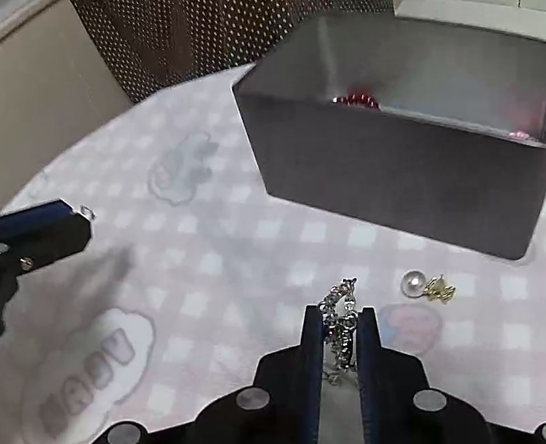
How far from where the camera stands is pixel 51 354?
0.198 metres

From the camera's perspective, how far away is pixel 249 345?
17.8cm

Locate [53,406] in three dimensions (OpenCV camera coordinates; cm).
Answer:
(-11.6, 9.2, 17.7)

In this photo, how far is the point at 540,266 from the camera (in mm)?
162

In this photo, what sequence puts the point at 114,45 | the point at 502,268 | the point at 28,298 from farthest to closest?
the point at 114,45 → the point at 28,298 → the point at 502,268

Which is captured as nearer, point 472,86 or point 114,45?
point 472,86

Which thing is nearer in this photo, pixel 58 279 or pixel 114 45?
pixel 58 279

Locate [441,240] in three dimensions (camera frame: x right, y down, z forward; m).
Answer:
(0.079, 0.009, 0.185)

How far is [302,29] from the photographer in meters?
0.219

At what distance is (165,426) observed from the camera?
0.528ft

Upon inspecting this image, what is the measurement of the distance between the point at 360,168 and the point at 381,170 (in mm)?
10

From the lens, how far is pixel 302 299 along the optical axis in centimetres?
18.6

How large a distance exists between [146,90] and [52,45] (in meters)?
0.253

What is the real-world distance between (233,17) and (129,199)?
17.42 inches

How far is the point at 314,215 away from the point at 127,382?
4.97 inches

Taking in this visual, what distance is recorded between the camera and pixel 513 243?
0.529ft

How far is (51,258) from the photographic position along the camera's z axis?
16.0cm

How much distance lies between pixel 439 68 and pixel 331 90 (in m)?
0.076

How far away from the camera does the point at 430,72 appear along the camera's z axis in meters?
0.219

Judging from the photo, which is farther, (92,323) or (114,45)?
(114,45)

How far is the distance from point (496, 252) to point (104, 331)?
0.645ft

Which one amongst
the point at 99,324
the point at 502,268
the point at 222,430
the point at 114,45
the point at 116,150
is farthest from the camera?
the point at 114,45

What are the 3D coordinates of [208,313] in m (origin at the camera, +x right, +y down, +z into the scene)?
(-0.031, 0.043, 0.194)
